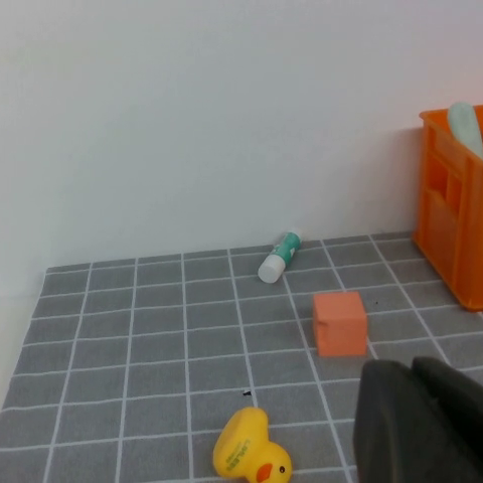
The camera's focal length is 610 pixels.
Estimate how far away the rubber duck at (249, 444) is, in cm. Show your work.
Actual span ≈ 4.0 cm
Opposite edges: (215, 444), (279, 444)
Span in the image = 279 − 215 = 64 px
Depth = focal length × actual span ÷ span in the image = 610 × 4.0 ÷ 64 = 38.1 cm
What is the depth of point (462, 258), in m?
0.506
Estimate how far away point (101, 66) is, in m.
0.574
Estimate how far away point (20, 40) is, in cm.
56.4
